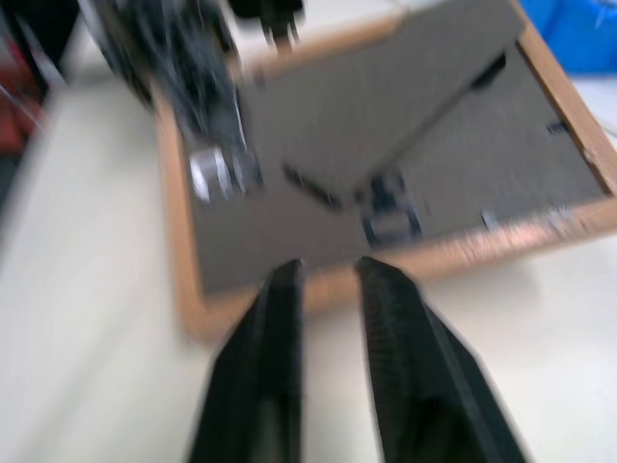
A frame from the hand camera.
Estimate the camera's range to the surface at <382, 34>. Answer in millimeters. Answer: About 180 mm.
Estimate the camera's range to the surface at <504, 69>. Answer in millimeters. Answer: About 165 mm.
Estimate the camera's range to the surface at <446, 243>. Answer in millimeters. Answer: About 138 mm.
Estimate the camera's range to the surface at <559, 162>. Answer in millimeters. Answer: About 145 mm.
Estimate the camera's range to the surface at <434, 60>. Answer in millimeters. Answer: About 167 mm.
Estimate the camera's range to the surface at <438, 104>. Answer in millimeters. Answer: About 159 mm.
